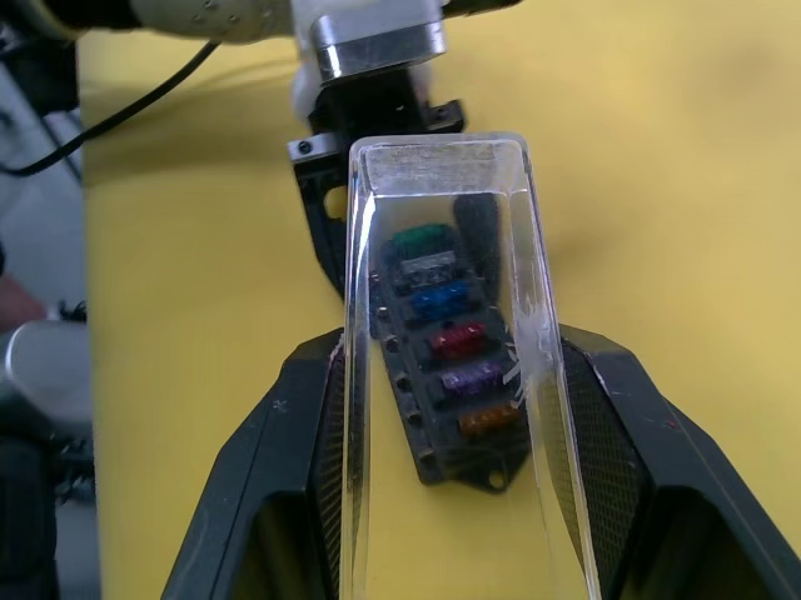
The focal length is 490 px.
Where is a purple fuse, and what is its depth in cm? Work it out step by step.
Pixel: (471, 380)
Opposite edges: (443, 388), (502, 371)
Span in the image = sqrt((502 - 443)**2 + (388 - 371)**2) = 61 px
Actual span ~ 2.0 cm
Distance = focal length * actual span / span in the image = 490 * 2.0 / 61 = 16.1 cm
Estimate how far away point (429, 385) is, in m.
0.159
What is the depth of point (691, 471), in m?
0.059
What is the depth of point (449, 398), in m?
0.157
